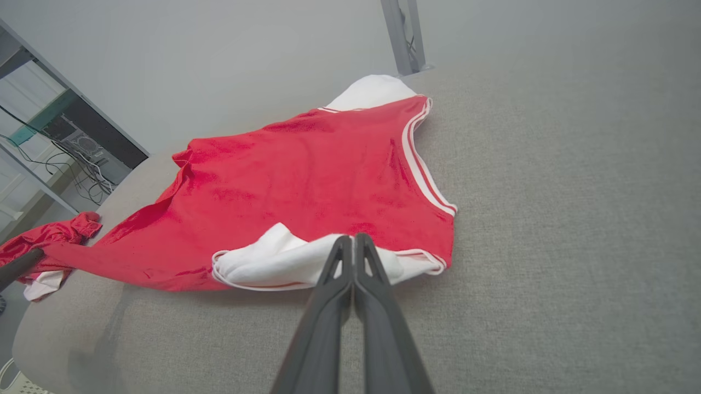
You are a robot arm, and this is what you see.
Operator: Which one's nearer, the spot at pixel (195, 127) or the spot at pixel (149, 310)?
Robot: spot at pixel (149, 310)
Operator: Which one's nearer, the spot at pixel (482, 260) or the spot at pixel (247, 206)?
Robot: spot at pixel (482, 260)
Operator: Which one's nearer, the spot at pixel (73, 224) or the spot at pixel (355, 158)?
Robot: spot at pixel (355, 158)
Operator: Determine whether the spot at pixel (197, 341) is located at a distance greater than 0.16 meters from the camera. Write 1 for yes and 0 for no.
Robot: 1
